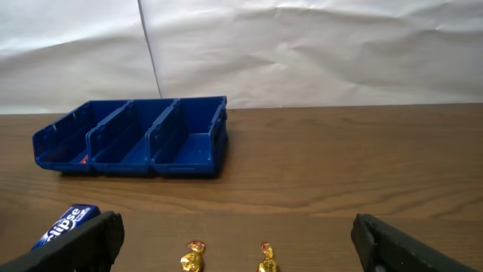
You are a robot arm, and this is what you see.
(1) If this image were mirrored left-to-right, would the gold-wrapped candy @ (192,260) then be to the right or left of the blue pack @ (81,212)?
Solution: left
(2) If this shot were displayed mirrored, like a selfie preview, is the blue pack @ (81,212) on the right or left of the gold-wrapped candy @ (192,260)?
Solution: right
